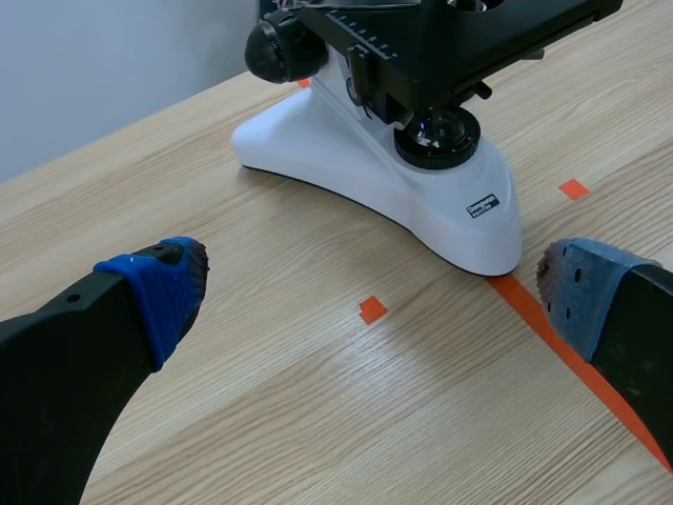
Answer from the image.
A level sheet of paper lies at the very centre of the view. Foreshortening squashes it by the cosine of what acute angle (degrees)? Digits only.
35
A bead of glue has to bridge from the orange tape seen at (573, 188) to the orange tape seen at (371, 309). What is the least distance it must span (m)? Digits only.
0.196
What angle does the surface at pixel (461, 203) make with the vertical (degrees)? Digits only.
66
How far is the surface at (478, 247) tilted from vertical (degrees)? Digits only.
25
